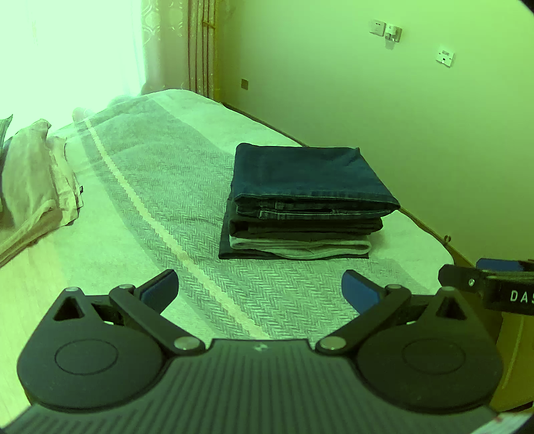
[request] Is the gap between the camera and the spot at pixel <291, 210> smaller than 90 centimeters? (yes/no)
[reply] yes
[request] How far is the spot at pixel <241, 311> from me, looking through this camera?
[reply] around 40.5 centimeters
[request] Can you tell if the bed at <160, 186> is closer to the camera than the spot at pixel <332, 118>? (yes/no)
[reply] yes
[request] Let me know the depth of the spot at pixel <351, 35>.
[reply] around 105.9 centimeters
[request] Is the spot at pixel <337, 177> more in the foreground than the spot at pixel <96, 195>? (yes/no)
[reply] yes
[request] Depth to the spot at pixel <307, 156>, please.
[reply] around 52.9 centimeters
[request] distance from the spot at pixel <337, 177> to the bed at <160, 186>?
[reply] around 42.2 centimeters
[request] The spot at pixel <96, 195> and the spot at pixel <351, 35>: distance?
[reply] around 146.7 centimeters
